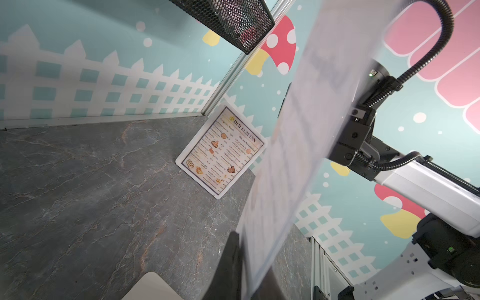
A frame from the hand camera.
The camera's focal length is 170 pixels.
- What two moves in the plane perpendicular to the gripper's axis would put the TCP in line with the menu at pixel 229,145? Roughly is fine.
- Left by 0.04 meters; down by 0.12 meters.
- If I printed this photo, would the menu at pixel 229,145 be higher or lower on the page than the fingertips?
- Higher.
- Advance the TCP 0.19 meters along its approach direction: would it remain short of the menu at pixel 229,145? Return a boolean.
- True
